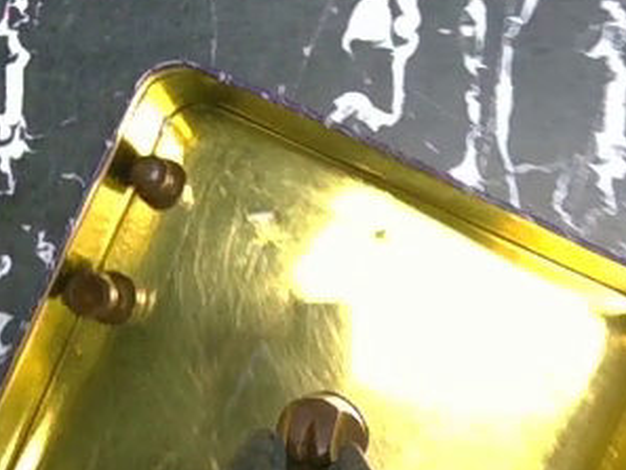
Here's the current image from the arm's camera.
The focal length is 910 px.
Q1. Estimate depth: the surface at (171,152). (in metres)
A1. The surface at (171,152) sits about 0.283 m away.

Q2. Depth reading at the surface at (207,182)? (in metres)
A2. Maybe 0.287 m.

Q3. What distance separates the surface at (544,146) from the camera? (in metres)
A3. Somewhere near 0.292 m.

Q4. How far is the surface at (456,460) from where the picture was taken? (in metres)
A4. The depth is 0.277 m.

Q5. How far from the surface at (348,205) is the surface at (171,152)? (in metres)
A5. My estimate is 0.056 m.

Q6. The surface at (348,205) — depth? (in metres)
A6. 0.286 m, roughly.

Q7. Tell me the distance from the viewpoint to the surface at (98,466). (in metres)
A7. Estimated at 0.279 m.

Q8. What's the depth to the surface at (268,70)? (in metres)
A8. Around 0.295 m.

